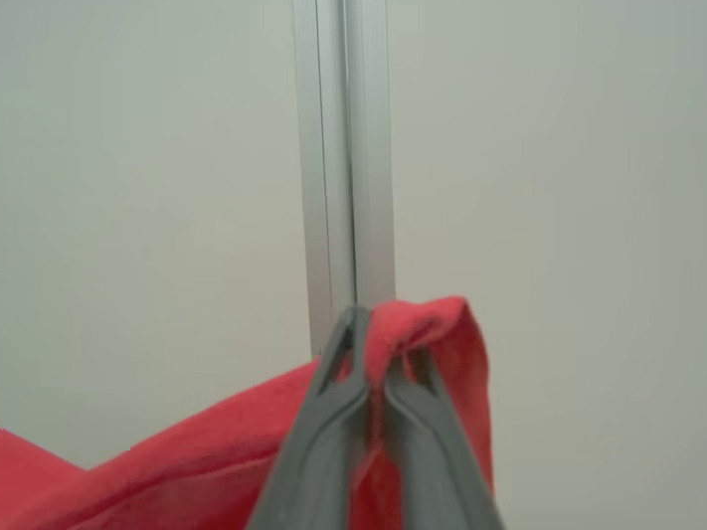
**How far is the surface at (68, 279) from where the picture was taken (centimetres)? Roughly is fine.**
roughly 46 cm

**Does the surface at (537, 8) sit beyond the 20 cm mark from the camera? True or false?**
true

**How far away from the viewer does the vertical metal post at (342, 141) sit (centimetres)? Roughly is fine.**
roughly 39 cm

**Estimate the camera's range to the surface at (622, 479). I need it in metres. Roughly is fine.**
roughly 0.35 m

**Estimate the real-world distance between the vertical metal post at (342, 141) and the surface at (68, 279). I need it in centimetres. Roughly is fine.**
roughly 29 cm

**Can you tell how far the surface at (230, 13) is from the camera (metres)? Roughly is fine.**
roughly 0.40 m

